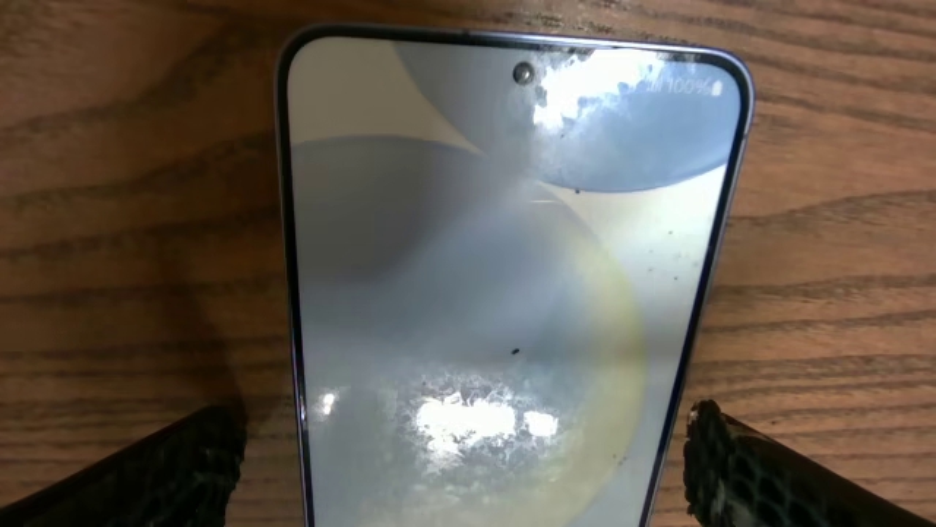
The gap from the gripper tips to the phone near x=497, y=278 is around three centimetres.
